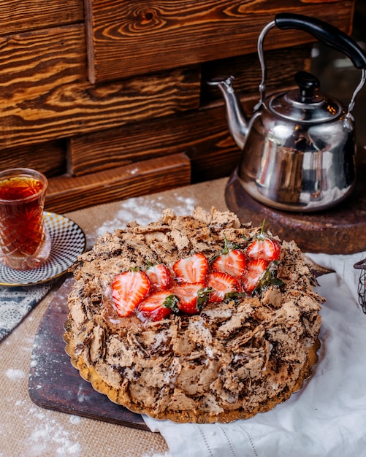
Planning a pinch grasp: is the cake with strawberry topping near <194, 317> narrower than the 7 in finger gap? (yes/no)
No.
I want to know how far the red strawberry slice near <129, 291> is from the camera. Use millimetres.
927
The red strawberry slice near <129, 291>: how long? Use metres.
0.049
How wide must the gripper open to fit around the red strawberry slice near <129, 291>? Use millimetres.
35
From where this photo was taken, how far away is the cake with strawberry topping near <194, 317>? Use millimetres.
914
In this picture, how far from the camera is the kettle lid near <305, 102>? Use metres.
1.109
